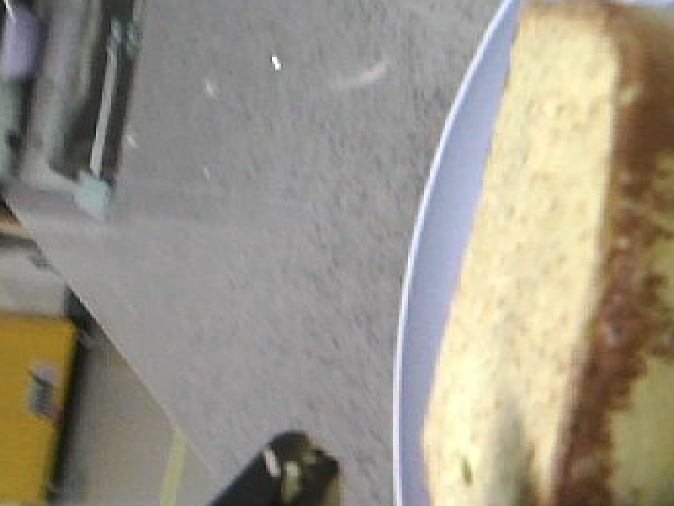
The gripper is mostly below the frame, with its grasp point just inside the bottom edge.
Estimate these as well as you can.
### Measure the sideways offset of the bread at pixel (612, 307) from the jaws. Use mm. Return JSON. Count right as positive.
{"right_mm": 10}

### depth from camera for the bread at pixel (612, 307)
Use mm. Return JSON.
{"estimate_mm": 94}

